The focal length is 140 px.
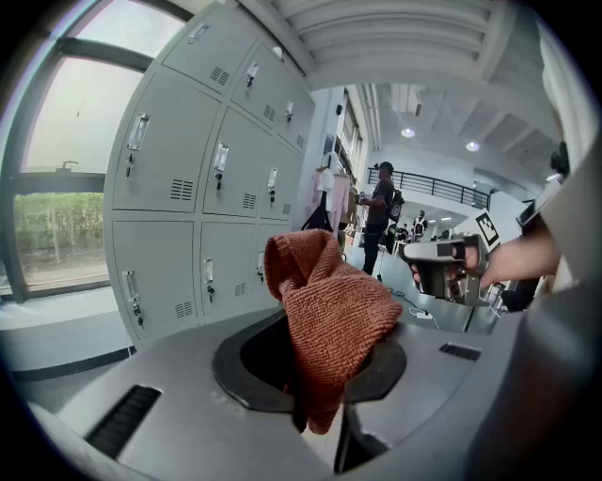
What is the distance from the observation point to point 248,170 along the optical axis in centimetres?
51.0

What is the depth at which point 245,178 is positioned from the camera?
511 millimetres

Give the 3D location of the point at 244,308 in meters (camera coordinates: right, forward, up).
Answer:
(-0.297, 0.659, -0.354)

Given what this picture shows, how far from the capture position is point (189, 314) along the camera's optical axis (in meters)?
0.41

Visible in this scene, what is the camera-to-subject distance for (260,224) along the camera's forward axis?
2.077 feet

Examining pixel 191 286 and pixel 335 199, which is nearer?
pixel 191 286

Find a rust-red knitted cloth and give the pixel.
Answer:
(324,315)

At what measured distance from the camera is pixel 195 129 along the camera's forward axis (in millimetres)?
299

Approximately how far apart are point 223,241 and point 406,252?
55.0 cm

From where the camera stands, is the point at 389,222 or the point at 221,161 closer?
the point at 221,161

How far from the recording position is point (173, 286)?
35.6cm

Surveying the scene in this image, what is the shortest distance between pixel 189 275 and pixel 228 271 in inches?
6.26

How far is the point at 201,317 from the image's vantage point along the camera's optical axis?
0.46 m

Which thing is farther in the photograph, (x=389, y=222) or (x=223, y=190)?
(x=389, y=222)

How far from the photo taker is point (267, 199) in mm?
635

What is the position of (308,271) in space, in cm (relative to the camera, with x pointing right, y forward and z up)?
(0.4, 8.2, -1.8)

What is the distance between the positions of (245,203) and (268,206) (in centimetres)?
13.4

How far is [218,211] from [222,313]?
1.453ft
